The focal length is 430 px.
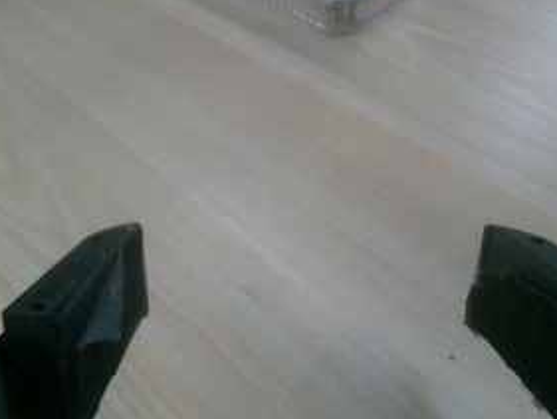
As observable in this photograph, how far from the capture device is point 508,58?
210mm

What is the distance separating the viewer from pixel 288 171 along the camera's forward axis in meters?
0.18

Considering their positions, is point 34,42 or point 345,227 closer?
point 345,227

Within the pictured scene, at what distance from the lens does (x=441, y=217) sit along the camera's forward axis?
6.40 inches

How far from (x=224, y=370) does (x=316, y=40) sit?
0.563ft

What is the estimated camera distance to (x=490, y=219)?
0.16 meters

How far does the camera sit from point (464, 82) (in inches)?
7.97

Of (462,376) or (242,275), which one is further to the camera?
(242,275)

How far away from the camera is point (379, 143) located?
0.606ft

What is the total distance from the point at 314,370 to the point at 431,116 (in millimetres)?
122

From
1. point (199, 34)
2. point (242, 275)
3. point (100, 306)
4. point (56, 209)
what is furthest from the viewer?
point (199, 34)

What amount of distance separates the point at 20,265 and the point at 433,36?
21.9 centimetres

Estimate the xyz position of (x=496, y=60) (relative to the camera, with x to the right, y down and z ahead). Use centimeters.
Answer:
(10.5, -7.2, 21.0)

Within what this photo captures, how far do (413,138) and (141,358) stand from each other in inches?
5.41

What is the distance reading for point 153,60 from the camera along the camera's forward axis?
230 mm

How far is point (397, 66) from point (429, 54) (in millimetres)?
18

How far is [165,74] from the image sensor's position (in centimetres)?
22.2

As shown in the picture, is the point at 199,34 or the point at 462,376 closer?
the point at 462,376

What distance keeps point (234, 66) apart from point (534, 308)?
0.18 metres

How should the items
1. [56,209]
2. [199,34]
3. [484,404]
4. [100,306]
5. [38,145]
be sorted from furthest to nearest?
1. [199,34]
2. [38,145]
3. [56,209]
4. [484,404]
5. [100,306]

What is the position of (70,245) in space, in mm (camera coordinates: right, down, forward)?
(-82, 14, 166)

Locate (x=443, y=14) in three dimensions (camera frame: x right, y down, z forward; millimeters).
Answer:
(88, -104, 234)

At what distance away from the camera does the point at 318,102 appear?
20.2 cm
